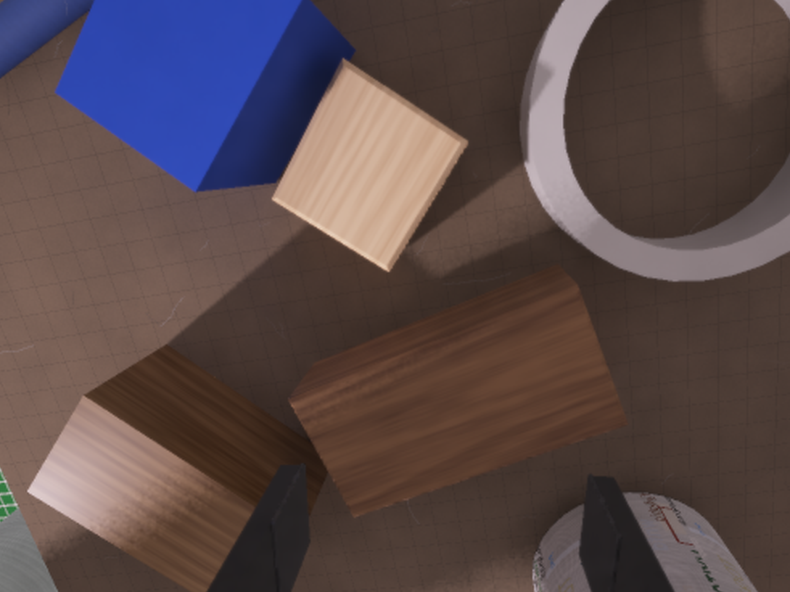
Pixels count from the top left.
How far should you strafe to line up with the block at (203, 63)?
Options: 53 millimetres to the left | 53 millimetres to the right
53 millimetres to the left
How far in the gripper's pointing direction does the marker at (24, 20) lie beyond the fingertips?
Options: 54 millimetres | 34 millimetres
54 millimetres
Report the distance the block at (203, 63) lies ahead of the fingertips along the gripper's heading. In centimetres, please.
1.0 centimetres
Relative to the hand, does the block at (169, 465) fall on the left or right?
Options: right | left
left
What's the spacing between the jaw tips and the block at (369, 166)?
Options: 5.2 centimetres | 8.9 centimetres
8.9 centimetres
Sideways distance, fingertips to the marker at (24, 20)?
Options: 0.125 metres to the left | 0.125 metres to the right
0.125 metres to the left
